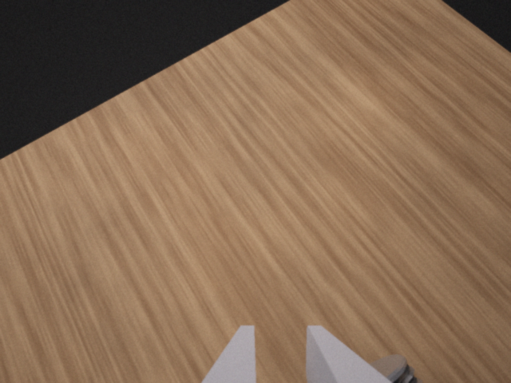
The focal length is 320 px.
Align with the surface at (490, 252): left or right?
right
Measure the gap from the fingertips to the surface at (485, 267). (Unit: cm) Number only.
9.8
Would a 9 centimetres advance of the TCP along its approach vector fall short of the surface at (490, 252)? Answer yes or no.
No
